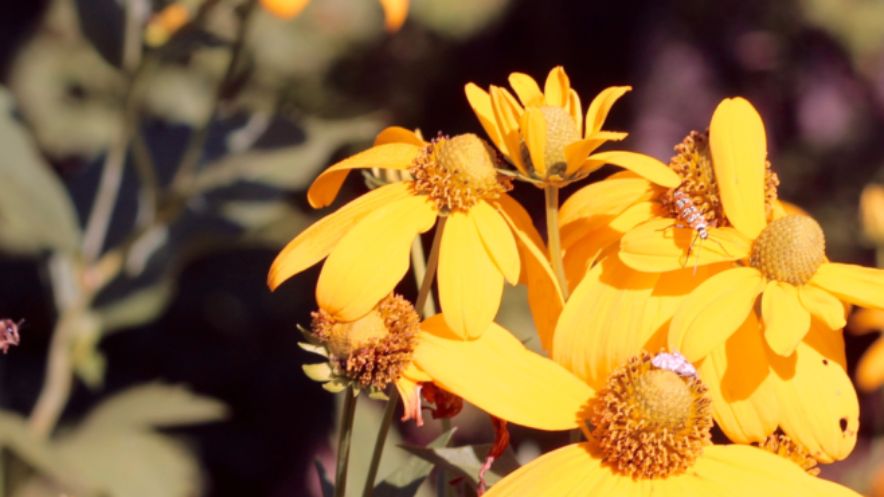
- Grasp planning: width of the flower stem at (555, 238)?
- Roughly 0.2 cm.
- How wide must the gripper open to fit around the flower center disc at (650, 421)?
- Roughly 2.0 cm.
- What's the range from the camera to the flower center disc at (650, 421)?
- Roughly 21.4 cm.
- If I'm looking through this camera, how far away is the flower stem at (555, 238)?
- Roughly 21.9 cm.
